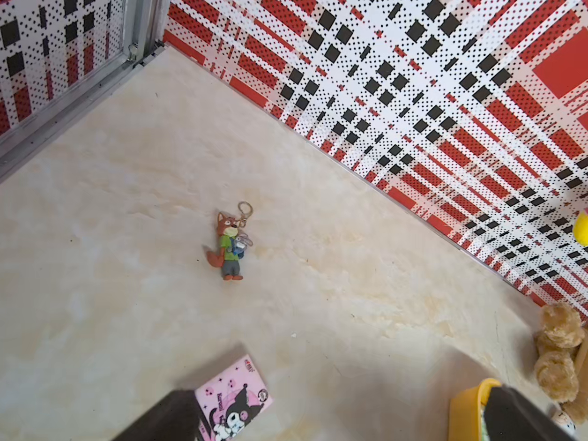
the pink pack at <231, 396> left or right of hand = Left.
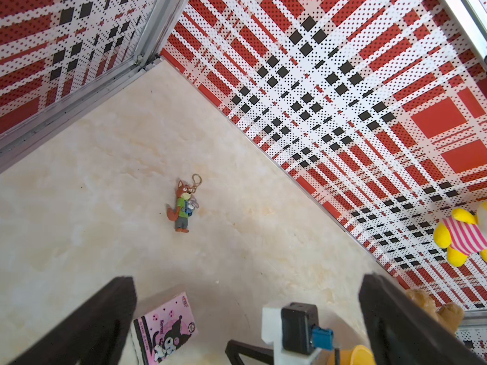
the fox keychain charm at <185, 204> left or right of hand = Left.
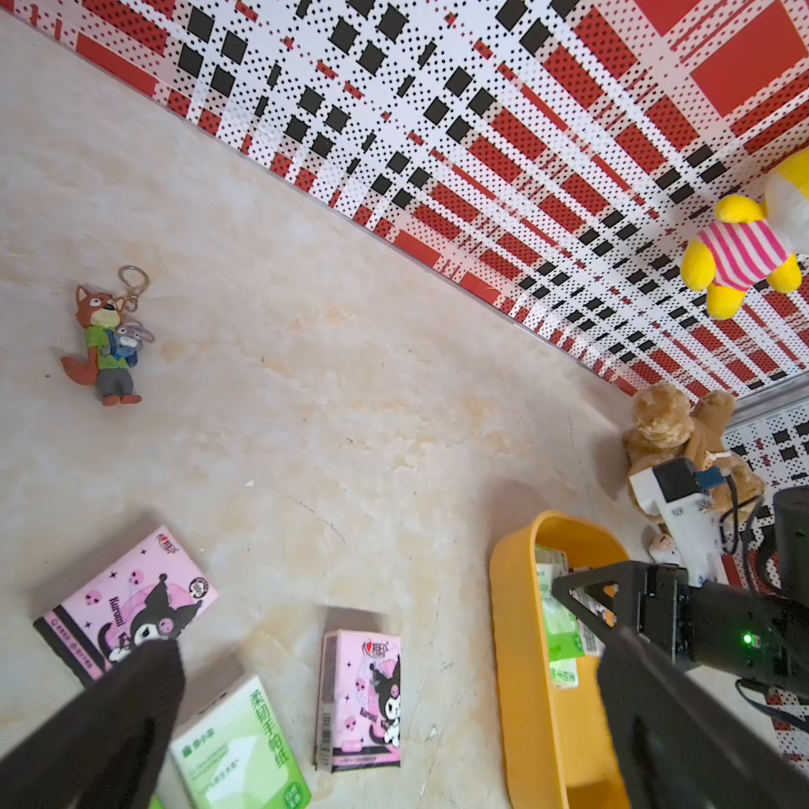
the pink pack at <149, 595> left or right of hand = Left.
